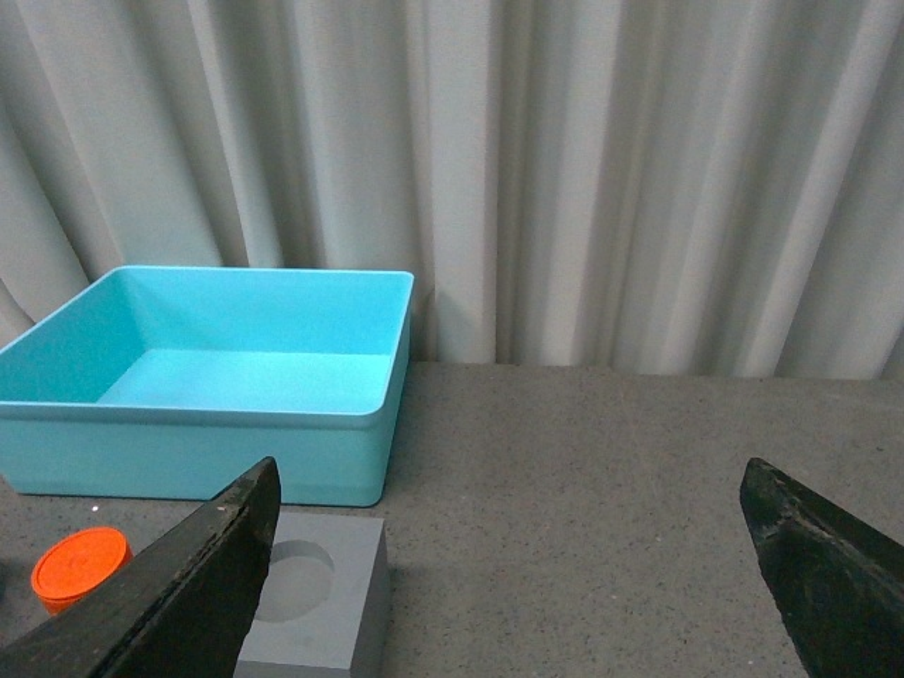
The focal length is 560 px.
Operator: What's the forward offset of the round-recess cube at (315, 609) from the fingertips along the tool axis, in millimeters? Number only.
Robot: 100
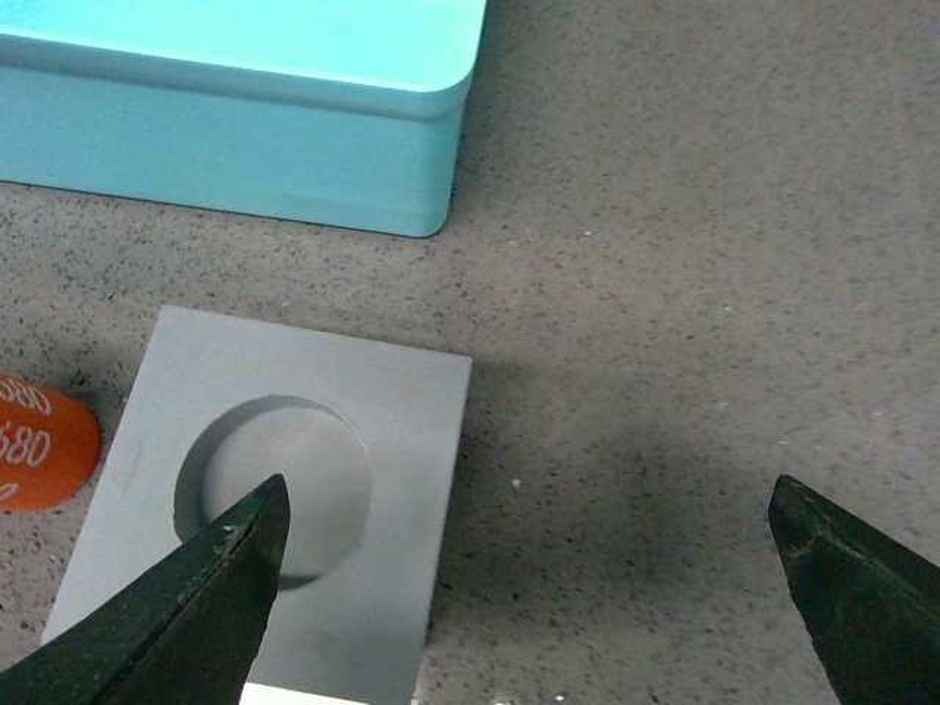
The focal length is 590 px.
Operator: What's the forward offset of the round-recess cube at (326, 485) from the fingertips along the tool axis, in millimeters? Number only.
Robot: 44
